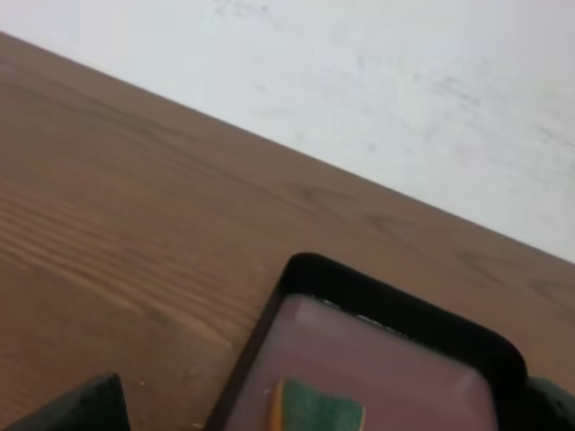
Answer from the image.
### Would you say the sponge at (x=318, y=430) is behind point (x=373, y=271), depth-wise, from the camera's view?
No.

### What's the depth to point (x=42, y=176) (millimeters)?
Approximately 406 mm.

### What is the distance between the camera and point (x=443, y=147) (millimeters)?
Approximately 577 mm.

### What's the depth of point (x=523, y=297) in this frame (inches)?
Approximately 19.4 in.

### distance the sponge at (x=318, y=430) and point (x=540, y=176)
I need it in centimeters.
Approximately 46.3 cm.

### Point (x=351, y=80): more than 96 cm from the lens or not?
No.

